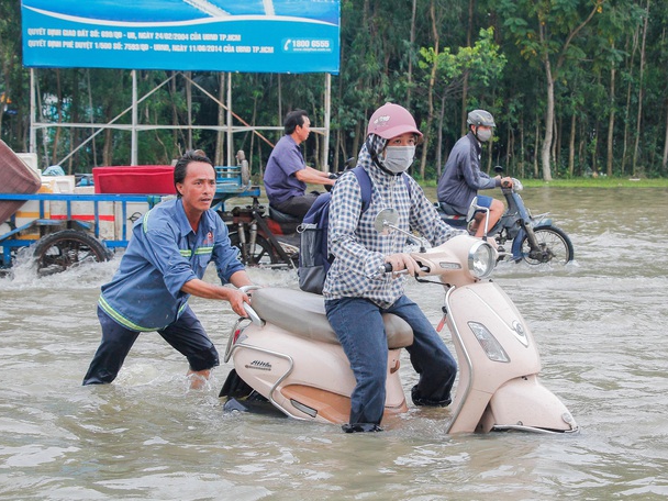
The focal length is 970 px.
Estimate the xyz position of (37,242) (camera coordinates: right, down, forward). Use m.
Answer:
(-2.96, -0.08, 9.78)

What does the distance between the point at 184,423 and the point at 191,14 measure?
12271mm

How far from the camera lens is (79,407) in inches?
211

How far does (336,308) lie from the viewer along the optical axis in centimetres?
456

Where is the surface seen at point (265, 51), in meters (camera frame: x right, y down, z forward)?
(-1.15, -3.33, 16.25)

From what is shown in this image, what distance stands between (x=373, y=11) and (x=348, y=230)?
2485 cm

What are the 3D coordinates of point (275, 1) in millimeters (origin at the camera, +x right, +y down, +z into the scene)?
(-981, -4158, 16244)

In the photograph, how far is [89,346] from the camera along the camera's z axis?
7173mm

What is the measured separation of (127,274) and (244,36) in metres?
11.8

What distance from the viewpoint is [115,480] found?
13.5 feet

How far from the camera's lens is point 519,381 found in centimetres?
429

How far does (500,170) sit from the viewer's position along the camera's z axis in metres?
11.2

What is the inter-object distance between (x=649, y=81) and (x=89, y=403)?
2770 centimetres

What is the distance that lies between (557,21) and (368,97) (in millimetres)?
5482

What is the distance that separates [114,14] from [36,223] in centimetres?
717

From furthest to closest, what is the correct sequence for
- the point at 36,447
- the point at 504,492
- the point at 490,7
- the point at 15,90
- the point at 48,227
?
the point at 490,7, the point at 15,90, the point at 48,227, the point at 36,447, the point at 504,492

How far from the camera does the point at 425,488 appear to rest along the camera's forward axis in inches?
155

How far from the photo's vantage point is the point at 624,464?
4247mm

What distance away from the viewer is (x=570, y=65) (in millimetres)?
27968

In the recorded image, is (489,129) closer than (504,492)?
No

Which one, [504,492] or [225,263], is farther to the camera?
[225,263]

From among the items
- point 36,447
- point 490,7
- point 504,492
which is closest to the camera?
point 504,492
